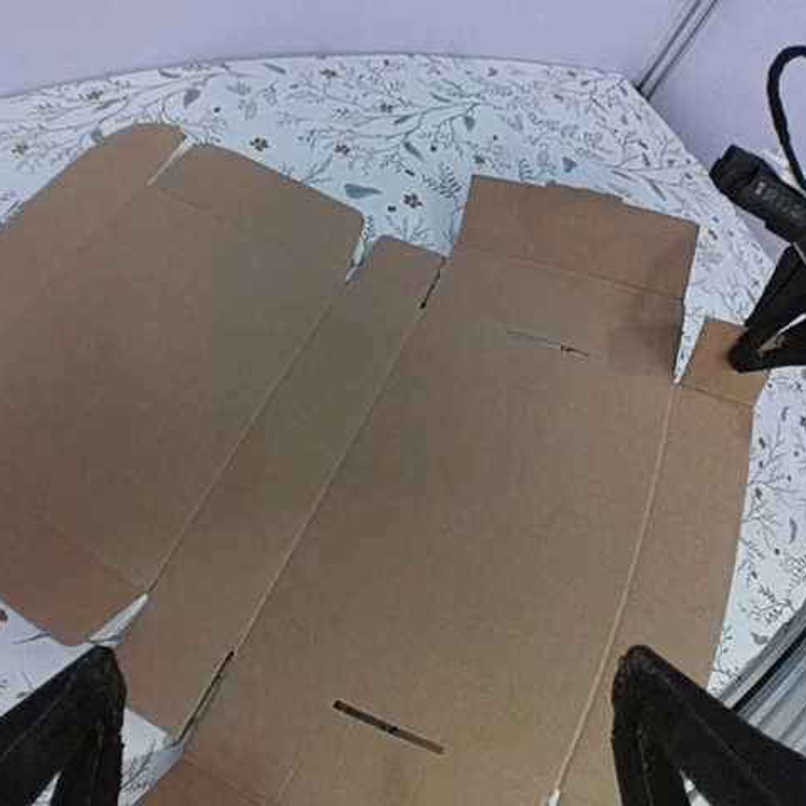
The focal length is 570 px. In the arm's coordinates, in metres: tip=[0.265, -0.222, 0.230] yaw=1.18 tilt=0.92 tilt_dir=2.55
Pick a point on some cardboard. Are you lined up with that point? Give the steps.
Cardboard: pixel (403, 496)
Spot straight below the gripper: (265, 667)
Error right in the image ≈ 0.074 m
Error up in the image ≈ 0.100 m
Image right, in the arm's axes = (cos(yaw), sin(yaw)) = (cos(1.18), sin(1.18)) = (0.381, 0.925)
Image up, in the arm's axes = (-sin(yaw), cos(yaw)) = (-0.925, 0.381)
Move = error right × image right + error up × image up = 0.074 × (0.381, 0.925) + 0.100 × (-0.925, 0.381) = (-0.064, 0.107) m
Goal = tip + move = (0.265, -0.222) + (-0.064, 0.107) = (0.201, -0.115) m
Length of the move = √((-0.064)² + 0.107²) = 0.125 m
Lined up (within 0.02 m)? 0.125 ≥ 0.02, so no
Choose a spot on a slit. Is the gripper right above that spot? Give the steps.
Slit: pixel (341, 706)
Spot straight below the gripper: (265, 667)
Error right in the image ≈ 0.038 m
Error up in the image ≈ -0.019 m
Image right, in the arm's axes = (cos(yaw), sin(yaw)) = (cos(1.18), sin(1.18)) = (0.381, 0.925)
Image up, in the arm's axes = (-sin(yaw), cos(yaw)) = (-0.925, 0.381)
Move = error right × image right + error up × image up = 0.038 × (0.381, 0.925) + (-0.019) × (-0.925, 0.381) = (0.032, 0.028) m
Goal = tip + move = (0.265, -0.222) + (0.032, 0.028) = (0.297, -0.194) m
Length of the move = √(0.032² + 0.028²) = 0.043 m
Lined up (within 0.02 m)? 0.043 ≥ 0.02, so no
